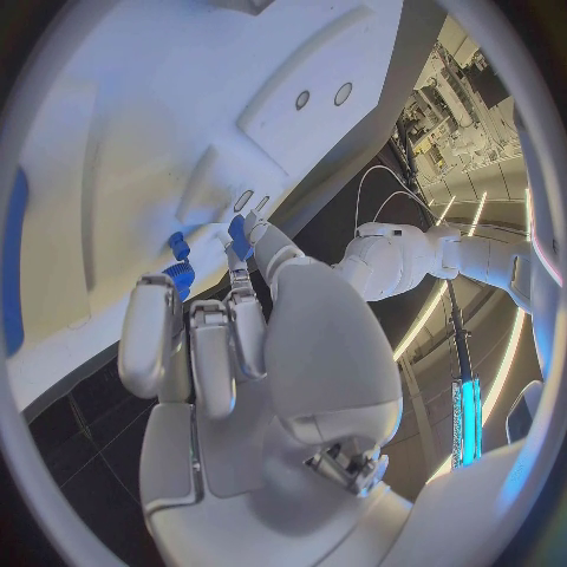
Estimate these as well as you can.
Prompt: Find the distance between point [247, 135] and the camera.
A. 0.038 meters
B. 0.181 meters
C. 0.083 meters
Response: C.

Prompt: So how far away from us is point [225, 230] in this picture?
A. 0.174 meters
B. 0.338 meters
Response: A.

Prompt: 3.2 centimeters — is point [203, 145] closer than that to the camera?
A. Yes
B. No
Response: B.

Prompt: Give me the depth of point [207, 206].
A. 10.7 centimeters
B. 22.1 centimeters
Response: A.

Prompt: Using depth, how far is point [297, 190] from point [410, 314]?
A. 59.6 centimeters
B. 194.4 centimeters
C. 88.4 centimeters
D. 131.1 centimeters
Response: D.

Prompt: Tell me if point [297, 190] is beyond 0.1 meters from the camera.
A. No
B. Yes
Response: B.

